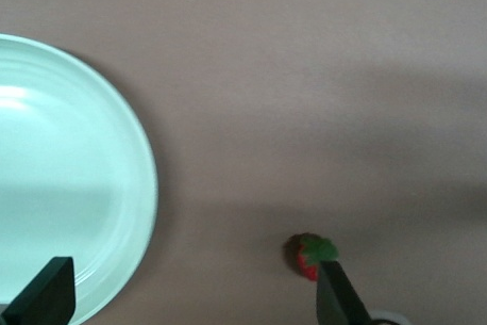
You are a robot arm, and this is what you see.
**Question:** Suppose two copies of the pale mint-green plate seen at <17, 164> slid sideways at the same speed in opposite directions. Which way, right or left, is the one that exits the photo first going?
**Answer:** left

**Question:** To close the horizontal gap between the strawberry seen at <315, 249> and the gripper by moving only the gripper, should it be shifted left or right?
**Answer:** right

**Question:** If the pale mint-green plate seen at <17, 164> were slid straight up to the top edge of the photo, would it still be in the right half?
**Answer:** no

